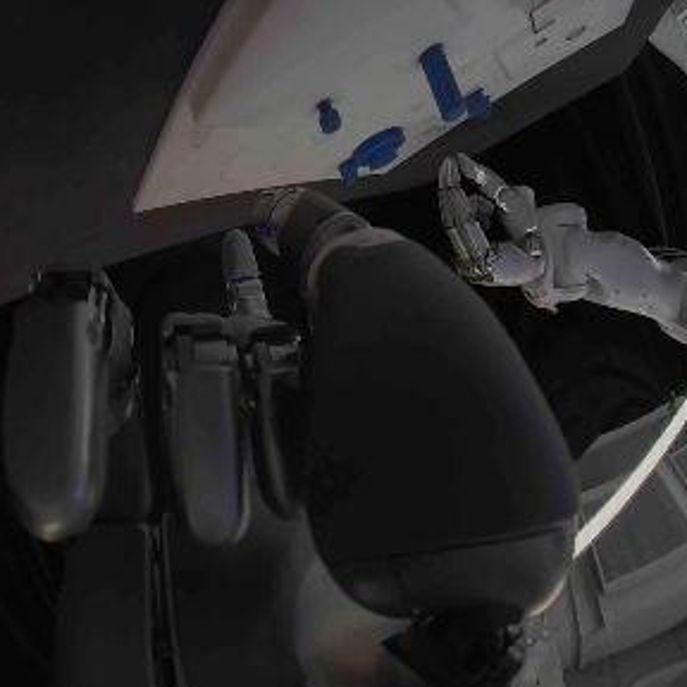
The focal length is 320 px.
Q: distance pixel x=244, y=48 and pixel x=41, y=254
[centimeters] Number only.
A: 20
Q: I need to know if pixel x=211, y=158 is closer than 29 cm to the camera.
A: yes
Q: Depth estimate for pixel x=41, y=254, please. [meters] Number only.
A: 0.16
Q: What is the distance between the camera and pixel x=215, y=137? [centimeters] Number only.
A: 16
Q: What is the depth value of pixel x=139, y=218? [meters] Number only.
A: 0.21
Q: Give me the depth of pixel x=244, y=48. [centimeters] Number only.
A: 9
